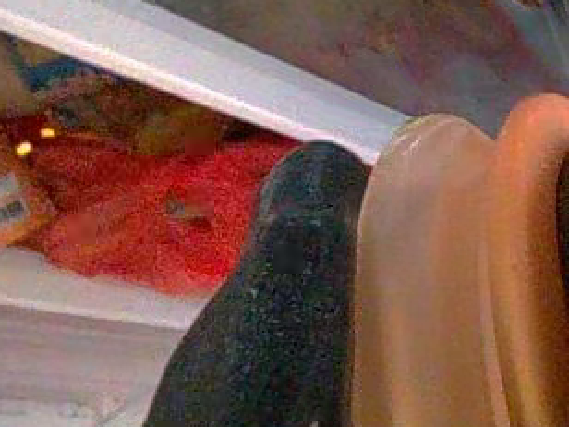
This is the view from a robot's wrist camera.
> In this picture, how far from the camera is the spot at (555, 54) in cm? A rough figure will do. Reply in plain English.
Estimated at 59 cm.
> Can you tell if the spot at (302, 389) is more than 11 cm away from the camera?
No.
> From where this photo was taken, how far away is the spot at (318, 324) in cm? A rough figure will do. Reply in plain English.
The depth is 7 cm.
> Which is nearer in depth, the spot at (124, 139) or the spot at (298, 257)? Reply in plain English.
The spot at (298, 257), by the look of it.
